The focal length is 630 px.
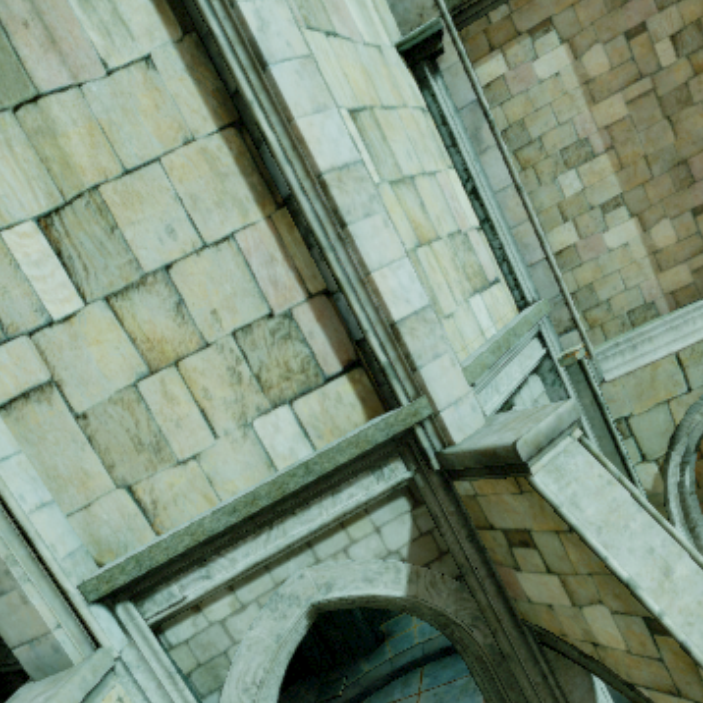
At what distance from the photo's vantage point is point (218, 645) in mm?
5780

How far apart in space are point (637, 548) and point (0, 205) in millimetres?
6061

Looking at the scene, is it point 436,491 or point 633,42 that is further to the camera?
point 633,42

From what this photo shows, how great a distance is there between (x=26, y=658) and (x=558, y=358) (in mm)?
7249

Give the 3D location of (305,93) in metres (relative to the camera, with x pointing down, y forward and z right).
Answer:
(-2.19, 5.93, -0.37)

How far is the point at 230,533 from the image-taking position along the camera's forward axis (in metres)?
5.71

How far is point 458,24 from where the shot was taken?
9267 millimetres

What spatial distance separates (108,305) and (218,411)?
131cm

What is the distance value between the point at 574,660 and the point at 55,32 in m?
7.34

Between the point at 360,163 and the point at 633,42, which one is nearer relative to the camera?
the point at 360,163

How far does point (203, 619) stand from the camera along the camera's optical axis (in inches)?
227

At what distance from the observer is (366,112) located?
24.3 ft

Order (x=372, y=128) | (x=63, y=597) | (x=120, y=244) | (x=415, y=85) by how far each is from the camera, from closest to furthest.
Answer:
1. (x=63, y=597)
2. (x=120, y=244)
3. (x=372, y=128)
4. (x=415, y=85)

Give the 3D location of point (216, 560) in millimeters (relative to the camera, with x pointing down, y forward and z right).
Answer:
(1981, 5743, -1249)

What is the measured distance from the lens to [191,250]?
5.97 metres

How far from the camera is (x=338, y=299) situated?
19.9 ft

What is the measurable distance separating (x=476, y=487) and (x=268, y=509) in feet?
6.45

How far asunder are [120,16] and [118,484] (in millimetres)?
4015

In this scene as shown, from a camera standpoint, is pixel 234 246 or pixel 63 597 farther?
pixel 234 246

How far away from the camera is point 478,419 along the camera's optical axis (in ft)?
20.0

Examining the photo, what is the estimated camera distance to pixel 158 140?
5974mm

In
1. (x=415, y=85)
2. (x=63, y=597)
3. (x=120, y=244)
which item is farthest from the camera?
(x=415, y=85)

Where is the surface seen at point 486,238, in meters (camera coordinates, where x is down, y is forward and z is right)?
(-1.48, 8.87, 1.88)
